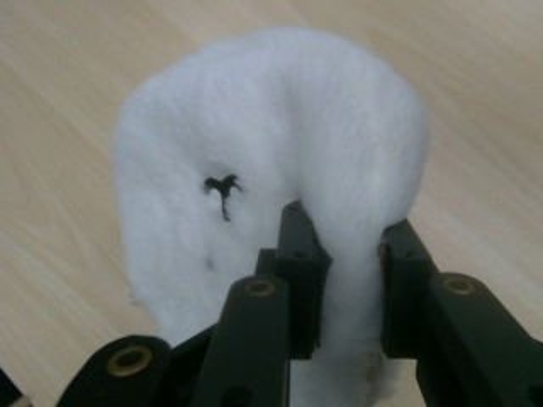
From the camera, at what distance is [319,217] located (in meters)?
0.088

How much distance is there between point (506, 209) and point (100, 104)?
0.219 m

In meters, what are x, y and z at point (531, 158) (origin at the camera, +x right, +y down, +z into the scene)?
(0.126, -0.022, 0.167)

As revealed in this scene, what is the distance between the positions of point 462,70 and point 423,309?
15.7 centimetres

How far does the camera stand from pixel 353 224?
0.275 ft

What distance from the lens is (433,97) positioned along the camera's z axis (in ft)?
0.591

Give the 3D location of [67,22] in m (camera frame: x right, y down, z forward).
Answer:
(-0.119, -0.106, 0.226)

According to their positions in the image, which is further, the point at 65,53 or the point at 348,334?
the point at 65,53

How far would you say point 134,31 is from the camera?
0.712 ft

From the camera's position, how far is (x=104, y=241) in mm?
198

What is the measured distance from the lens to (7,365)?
197 millimetres

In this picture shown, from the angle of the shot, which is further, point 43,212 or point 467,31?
point 43,212

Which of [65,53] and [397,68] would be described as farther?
[65,53]

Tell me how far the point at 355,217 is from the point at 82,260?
166 mm

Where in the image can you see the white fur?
(285,143)

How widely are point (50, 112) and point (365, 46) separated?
0.178m

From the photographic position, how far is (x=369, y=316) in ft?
0.278

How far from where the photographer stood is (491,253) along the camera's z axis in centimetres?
16.4
